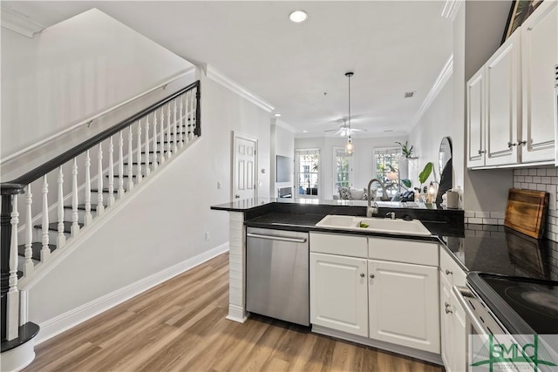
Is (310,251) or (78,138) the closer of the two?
(310,251)

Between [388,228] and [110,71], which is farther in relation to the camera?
[110,71]

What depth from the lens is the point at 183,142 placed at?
11.9ft

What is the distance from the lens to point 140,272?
2.90 meters

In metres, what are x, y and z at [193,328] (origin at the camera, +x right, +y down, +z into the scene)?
(-0.74, 1.23, 2.21)

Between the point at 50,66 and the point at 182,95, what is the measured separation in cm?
141

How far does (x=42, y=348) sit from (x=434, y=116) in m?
5.93

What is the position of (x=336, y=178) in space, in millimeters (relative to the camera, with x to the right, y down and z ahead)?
(2100, -288, 9391)

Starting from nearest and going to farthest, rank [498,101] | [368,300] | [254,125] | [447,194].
[498,101] → [368,300] → [447,194] → [254,125]

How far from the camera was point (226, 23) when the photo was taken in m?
2.69

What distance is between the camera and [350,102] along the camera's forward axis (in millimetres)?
5363

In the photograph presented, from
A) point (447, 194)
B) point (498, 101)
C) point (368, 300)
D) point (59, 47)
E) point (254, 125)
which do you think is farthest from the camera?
point (254, 125)

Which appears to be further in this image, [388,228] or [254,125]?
[254,125]

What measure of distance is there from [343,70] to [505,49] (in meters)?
2.50

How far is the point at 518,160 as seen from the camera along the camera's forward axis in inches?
54.1

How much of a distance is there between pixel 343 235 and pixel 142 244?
2.31m

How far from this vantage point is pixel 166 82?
13.6ft

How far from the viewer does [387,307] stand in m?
1.82

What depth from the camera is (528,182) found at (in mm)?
1806

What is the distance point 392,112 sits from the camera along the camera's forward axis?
6.21m

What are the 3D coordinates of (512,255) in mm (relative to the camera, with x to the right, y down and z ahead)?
(1197, 358, 1311)

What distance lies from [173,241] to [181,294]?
753 mm

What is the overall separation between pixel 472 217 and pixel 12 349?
136 inches
